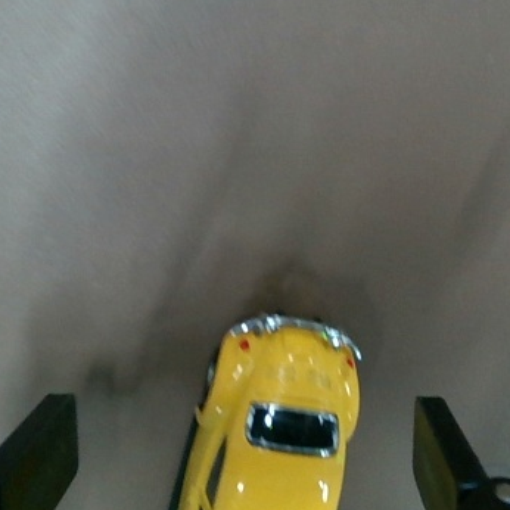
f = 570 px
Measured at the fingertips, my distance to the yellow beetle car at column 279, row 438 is 28 mm.
